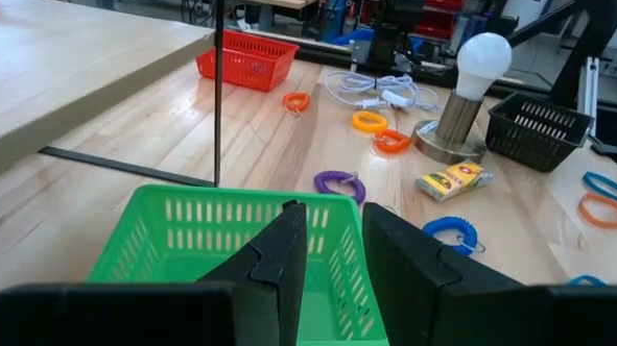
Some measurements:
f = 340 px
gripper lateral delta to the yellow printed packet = 6.5 inches right
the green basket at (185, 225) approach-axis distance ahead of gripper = 4.7 inches
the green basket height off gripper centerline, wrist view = 2.9 inches down
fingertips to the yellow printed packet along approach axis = 9.8 inches
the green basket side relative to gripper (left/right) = left
